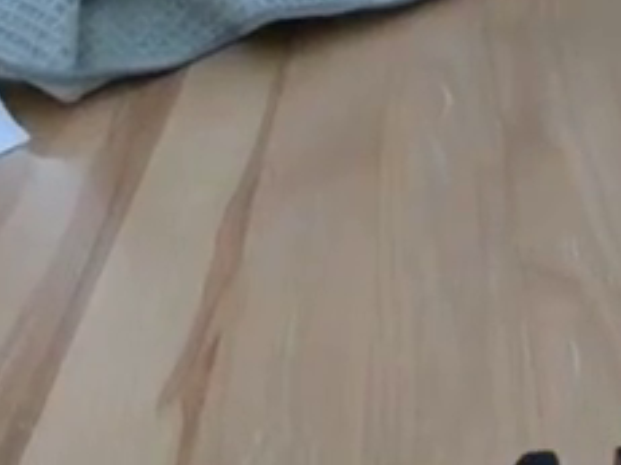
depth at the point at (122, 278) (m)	0.311
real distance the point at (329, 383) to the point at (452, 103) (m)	0.162
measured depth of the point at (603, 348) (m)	0.235
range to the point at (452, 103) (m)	0.366
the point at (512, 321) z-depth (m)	0.252
